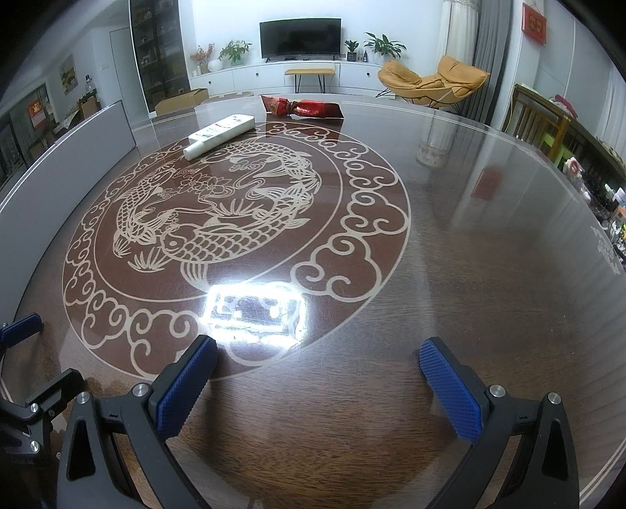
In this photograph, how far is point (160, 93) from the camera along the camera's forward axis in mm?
2021

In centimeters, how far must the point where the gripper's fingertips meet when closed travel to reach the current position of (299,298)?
2.3

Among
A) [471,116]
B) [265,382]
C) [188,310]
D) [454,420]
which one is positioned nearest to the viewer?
[454,420]

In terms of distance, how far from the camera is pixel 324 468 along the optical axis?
78mm

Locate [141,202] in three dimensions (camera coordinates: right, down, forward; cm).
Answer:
(-17.5, -6.6, 18.7)

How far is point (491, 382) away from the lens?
96 mm

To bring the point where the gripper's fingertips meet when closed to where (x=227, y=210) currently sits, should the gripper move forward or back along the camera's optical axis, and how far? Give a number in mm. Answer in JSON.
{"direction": "forward", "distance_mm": 43}

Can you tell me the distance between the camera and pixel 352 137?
25.0cm

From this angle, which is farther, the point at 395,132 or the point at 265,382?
the point at 395,132

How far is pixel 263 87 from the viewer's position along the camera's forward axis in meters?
2.064

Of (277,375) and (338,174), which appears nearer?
(277,375)

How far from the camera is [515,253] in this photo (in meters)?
0.149

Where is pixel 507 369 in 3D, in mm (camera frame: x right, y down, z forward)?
(111, 59, 98)

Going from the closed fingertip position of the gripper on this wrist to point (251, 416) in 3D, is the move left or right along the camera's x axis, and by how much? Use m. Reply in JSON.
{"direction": "left", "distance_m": 0.031}

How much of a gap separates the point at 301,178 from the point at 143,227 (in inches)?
5.69

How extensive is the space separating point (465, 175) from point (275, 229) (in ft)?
0.691

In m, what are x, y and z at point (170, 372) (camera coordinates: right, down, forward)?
(-0.055, 0.039, 0.073)

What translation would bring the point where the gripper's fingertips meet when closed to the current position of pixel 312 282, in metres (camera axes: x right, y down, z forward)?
(-0.004, -0.029, 0.006)

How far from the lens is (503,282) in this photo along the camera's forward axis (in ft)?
0.438

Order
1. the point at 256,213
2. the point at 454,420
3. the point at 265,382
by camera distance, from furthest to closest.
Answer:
the point at 256,213 > the point at 265,382 > the point at 454,420

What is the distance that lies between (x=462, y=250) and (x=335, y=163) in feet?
0.450

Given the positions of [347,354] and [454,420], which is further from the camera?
[347,354]

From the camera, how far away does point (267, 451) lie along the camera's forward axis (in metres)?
0.082

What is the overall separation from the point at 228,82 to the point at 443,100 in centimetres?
225.3

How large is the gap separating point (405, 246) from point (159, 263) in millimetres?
170

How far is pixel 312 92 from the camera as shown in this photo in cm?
204.1

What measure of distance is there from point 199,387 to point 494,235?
226mm
